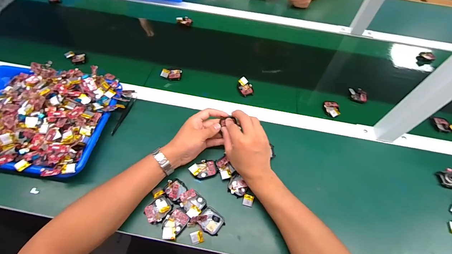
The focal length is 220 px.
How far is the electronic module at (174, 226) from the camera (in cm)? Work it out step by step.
Endpoints: (184, 211), (162, 238)
Real size: about 6.4 cm
Size in pixels = sqrt((184 - 162)^2 + (238 - 211)^2) = 35 px
Depth = focal length * real size / size in pixels = 220 * 6.4 / 35 = 40.2 cm
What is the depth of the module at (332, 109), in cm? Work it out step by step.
Endpoints: (323, 107), (339, 107)
Real size: about 4.1 cm
Size in pixels = 339 - 323 = 16 px
Depth = focal length * real size / size in pixels = 220 * 4.1 / 16 = 56.4 cm
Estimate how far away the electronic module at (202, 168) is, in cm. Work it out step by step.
Endpoints: (190, 172), (215, 163)
Real size: about 5.6 cm
Size in pixels = sqrt((215 - 190)^2 + (172 - 163)^2) = 27 px
Depth = focal length * real size / size in pixels = 220 * 5.6 / 27 = 45.6 cm
